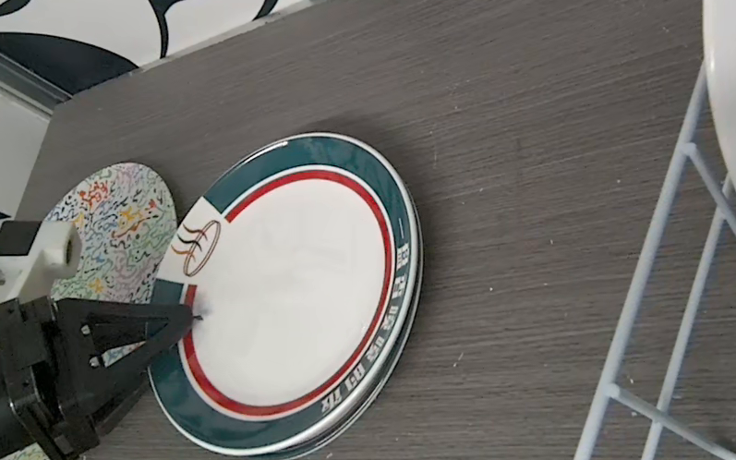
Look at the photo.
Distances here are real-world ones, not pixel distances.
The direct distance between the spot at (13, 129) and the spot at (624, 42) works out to 29.6 in.
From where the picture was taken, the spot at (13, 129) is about 32.2 in away.
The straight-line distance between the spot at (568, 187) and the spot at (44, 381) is 12.6 in.
